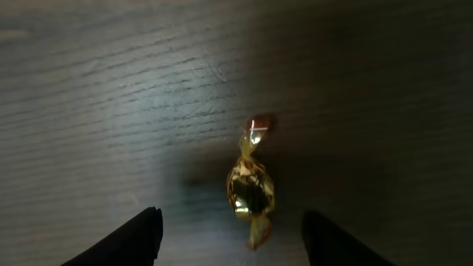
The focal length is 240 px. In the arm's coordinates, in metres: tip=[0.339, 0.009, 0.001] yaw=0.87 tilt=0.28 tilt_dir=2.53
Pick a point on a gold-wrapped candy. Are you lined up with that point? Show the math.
Gold-wrapped candy: at (251, 184)
Where the gripper would land: (236, 206)
Error right in the picture ≈ 0.006 m
Error up in the picture ≈ 0.010 m
Picture right, in the arm's axes = (cos(yaw), sin(yaw)) = (cos(0.87), sin(0.87)) = (0.645, 0.764)
Picture up, in the arm's axes = (-sin(yaw), cos(yaw)) = (-0.764, 0.645)
Move = error right · picture right + error up · picture up = 0.006 · (0.645, 0.764) + 0.010 · (-0.764, 0.645) = (-0.004, 0.011) m
New position = tip + move = (0.339, 0.009) + (-0.004, 0.011) = (0.335, 0.020) m
Distance to move = √((-0.004)² + 0.011²) = 0.012 m
Lined up (within 0.02 m)? 0.012 < 0.02, so yes
